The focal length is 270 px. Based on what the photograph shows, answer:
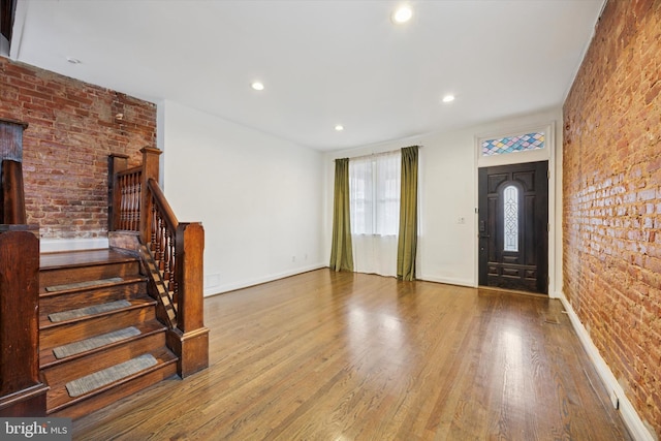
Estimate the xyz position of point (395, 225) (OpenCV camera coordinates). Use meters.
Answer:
(1.33, 0.11, 5.50)

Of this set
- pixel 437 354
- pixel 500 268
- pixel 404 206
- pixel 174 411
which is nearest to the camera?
pixel 174 411

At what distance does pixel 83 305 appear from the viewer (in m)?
2.07

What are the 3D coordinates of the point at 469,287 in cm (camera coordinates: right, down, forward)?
(237, 115, 457)

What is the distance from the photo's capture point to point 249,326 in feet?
9.68

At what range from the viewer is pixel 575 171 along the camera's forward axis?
307 centimetres

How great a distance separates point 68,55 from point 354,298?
4.30 meters

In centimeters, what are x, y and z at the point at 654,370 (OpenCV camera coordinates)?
(163, 76, 135)

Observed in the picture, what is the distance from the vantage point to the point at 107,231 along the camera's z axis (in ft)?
11.0

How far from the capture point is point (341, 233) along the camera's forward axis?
19.9ft

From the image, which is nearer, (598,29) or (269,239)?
(598,29)

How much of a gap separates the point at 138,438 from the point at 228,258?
10.1 ft

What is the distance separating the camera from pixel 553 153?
3.95 meters

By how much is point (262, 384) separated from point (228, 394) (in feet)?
0.76

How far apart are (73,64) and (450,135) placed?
5.26 meters

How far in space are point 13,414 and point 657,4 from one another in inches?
149

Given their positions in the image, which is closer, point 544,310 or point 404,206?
point 544,310

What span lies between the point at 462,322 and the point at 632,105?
2.37 m

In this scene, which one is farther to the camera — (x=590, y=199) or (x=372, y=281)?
(x=372, y=281)

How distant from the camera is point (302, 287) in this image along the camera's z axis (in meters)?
4.62

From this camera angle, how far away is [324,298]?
398 centimetres

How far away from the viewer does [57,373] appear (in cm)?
166

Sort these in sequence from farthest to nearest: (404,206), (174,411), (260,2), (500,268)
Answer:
(404,206), (500,268), (260,2), (174,411)
